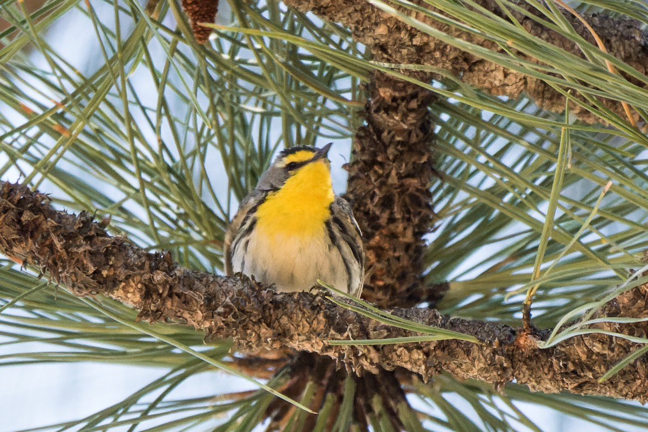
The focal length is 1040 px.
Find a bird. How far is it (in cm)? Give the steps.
Location: (296, 228)
Endpoints: (276, 157), (313, 285)
Size in the image = √((313 − 276)² + (285 − 157)²) = 133 px
Physical size ≈ 5.1 cm
Distance = focal length × physical size / size in the image = 1040 × 5.1 / 133 = 39.9 cm
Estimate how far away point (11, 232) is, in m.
0.273
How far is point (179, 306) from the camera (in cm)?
29.2
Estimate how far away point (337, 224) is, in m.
0.396
